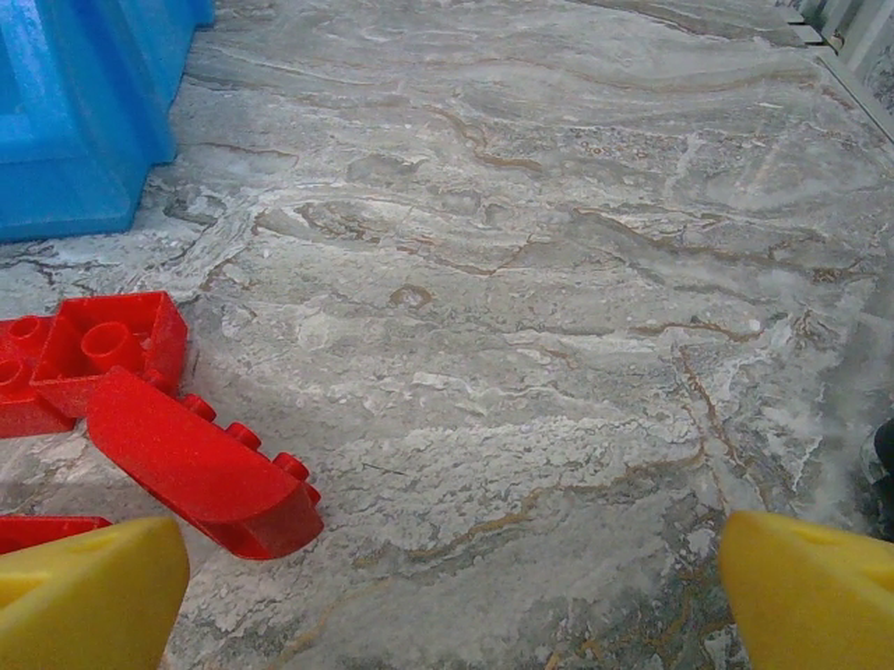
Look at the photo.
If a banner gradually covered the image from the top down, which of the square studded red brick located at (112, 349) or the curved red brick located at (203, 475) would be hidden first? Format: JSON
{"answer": "the square studded red brick"}
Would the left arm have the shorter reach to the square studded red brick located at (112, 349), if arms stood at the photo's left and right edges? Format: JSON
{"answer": "yes"}
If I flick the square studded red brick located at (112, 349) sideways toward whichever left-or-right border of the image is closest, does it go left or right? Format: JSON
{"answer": "left"}
